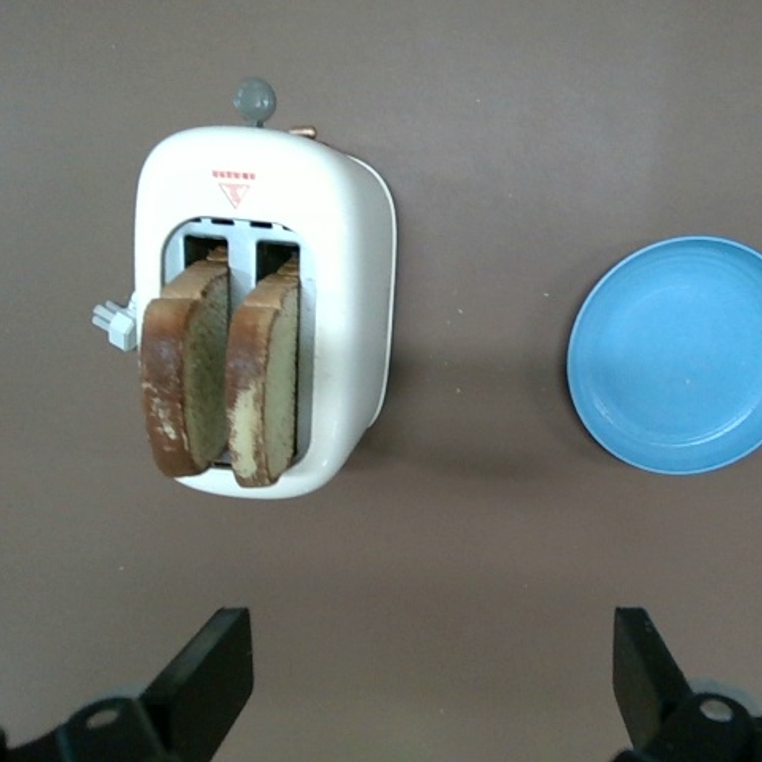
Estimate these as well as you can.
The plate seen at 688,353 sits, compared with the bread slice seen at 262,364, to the right in the photo.
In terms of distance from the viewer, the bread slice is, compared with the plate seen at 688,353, closer.
